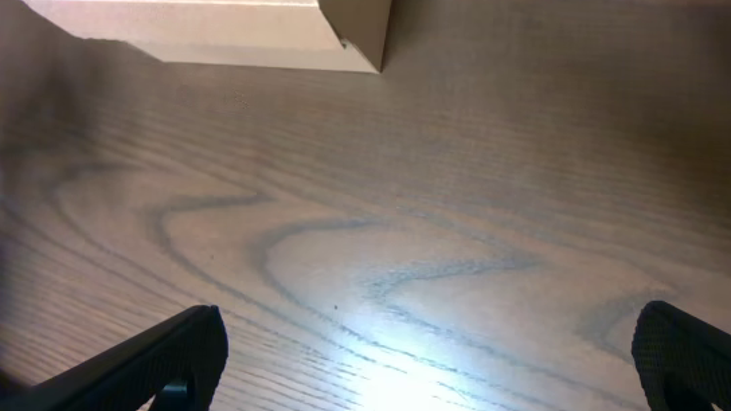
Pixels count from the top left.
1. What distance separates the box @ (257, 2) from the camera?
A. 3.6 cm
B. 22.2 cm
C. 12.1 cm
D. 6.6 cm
B
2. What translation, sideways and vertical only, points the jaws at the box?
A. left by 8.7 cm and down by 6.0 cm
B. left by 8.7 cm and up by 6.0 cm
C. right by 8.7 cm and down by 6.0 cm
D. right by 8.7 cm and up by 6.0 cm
B
